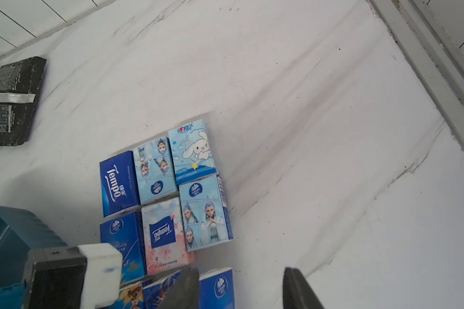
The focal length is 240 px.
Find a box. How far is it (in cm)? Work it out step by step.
Location: (203, 198)
Edges: (182, 217), (227, 209)
Size in the image = sqrt((227 - 182)^2 + (217 - 209)^2) = 46 px
True size ≈ 5.4 cm
Depth = focal length * true size / size in the image = 240 * 5.4 / 46 = 28.2 cm
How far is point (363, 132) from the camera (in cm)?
29.4
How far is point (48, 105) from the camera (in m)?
0.429
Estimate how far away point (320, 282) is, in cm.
26.0
